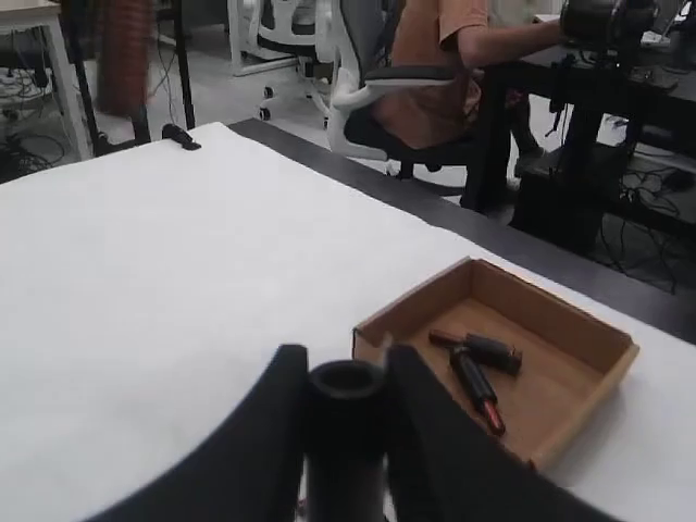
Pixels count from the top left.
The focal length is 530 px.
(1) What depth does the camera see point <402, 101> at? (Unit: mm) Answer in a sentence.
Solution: The depth is 1530 millimeters.
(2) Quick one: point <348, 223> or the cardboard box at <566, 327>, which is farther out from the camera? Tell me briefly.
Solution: Probably point <348, 223>.
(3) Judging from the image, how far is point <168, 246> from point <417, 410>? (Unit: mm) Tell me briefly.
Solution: Roughly 502 millimeters.
